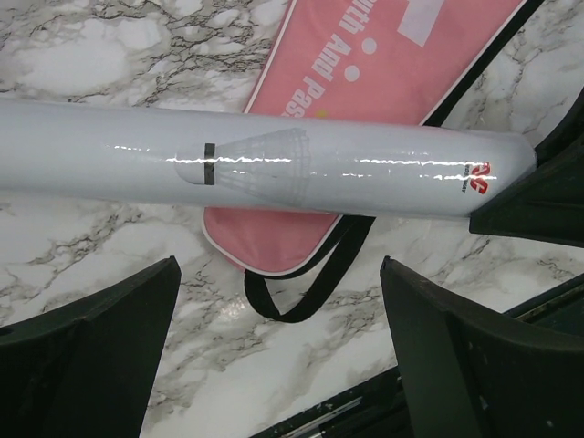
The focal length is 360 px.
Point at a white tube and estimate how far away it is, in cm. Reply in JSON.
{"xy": [151, 155], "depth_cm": 20.9}
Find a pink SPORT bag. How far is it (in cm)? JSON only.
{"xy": [398, 61], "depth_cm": 27.9}
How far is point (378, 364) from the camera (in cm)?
33.0
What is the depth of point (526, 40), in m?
0.303
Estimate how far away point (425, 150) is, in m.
0.224
